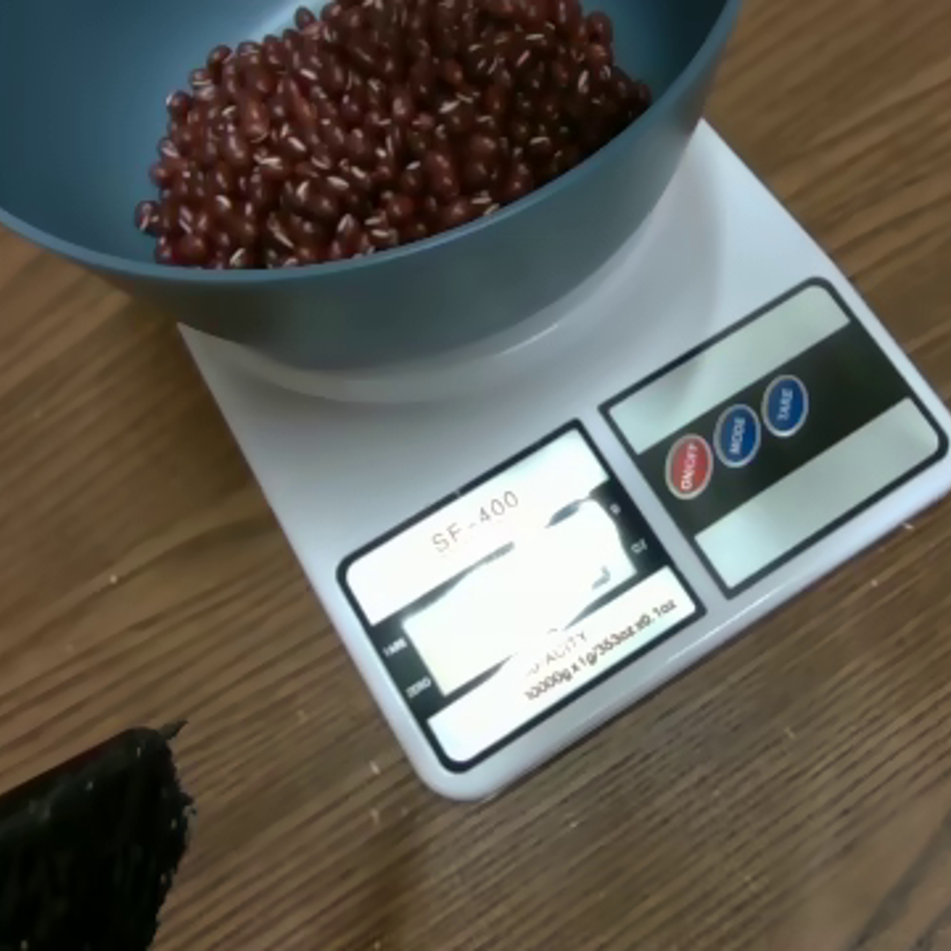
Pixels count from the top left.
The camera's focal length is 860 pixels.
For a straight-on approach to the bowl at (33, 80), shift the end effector 12.5 cm left and 6.9 cm up.
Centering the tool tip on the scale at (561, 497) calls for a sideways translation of 0.9 cm left.
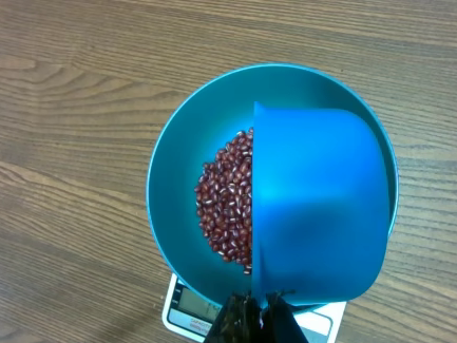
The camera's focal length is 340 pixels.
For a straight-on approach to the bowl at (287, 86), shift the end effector 1.5 cm right and 3.5 cm up.
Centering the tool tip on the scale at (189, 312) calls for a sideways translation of 6.9 cm left.
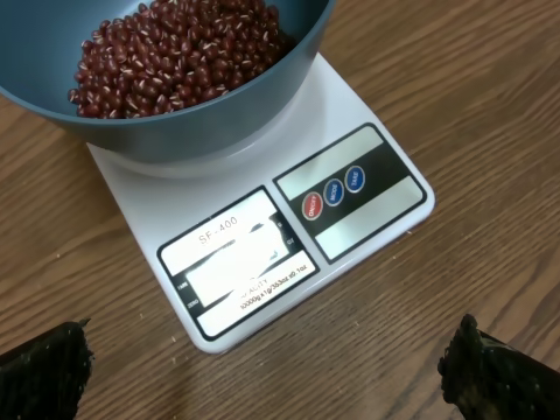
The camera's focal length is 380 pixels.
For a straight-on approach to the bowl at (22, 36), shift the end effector 12.5 cm left and 6.8 cm up.
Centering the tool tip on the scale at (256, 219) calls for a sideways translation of 0.9 cm left.
